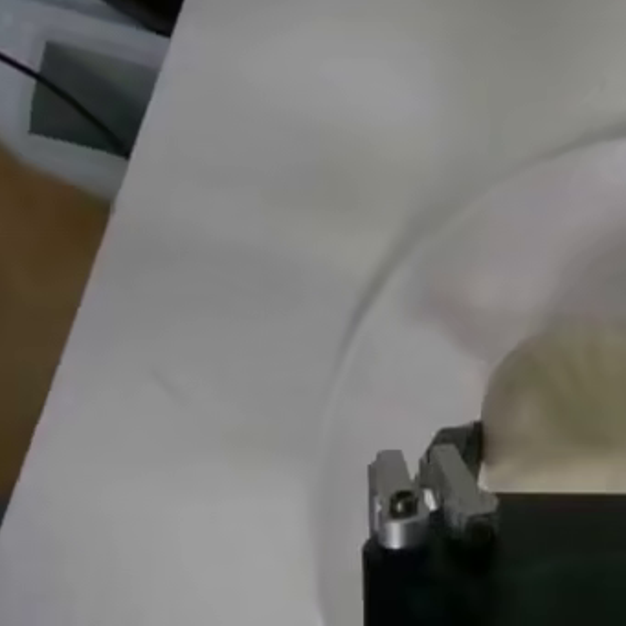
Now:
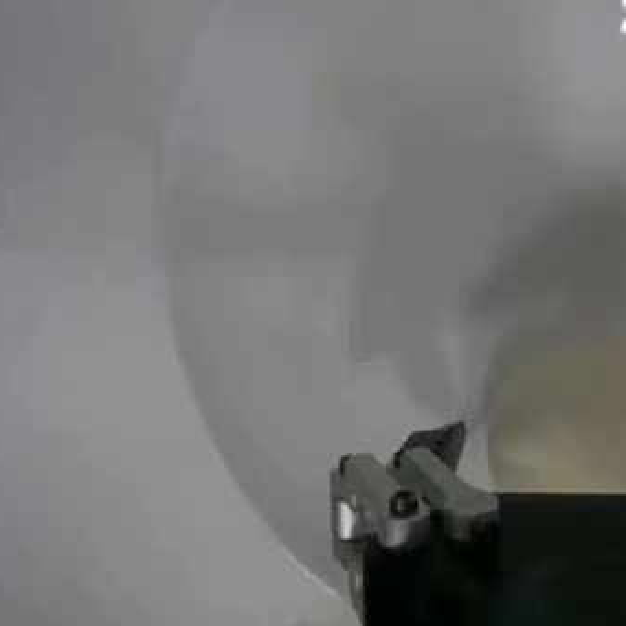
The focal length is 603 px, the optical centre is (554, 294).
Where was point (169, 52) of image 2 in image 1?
[343, 277]
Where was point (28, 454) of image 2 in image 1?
[155, 589]
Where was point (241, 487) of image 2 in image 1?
out of view
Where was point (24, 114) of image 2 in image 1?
[222, 309]
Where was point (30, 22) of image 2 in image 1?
[244, 240]
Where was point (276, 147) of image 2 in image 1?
[413, 371]
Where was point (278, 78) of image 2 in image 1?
[426, 318]
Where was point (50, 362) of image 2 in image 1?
[191, 513]
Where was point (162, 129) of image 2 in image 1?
[324, 337]
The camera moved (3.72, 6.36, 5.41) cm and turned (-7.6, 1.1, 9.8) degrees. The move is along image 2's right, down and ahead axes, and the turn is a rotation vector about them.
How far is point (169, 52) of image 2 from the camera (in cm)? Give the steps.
Same point in image 1: (343, 277)
Lens distortion: small
Corrected for the turn = (343, 277) rotated by (7.6, -1.1, -9.8) degrees = (321, 234)
Shift in y = 234 - 52 = 182 px
Pixels from centre = 234 - 294 = -60 px
Depth = (focal length × move down - pixels from centre × move ahead) / shift = (603 × 6.36 - (-60) × 5.41) / 182 = (3835.08 - (-324.6)) / 182 = 4159.68 / 182 = 22.9 cm
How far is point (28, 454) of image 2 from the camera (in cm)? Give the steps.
Same point in image 1: (155, 589)
Lens distortion: small
Corrected for the turn = (155, 589) rotated by (7.6, -1.1, -9.8) degrees = (210, 558)
Shift in x = 210 - 28 = 182 px
Pixels from centre = 210 - 554 = -344 px
Depth = (focal length × move right - pixels from centre × move ahead) / shift = (603 × 3.72 - (-344) × 5.41) / 182 = (2243.16 - (-1861.04)) / 182 = 4104.2 / 182 = 22.6 cm
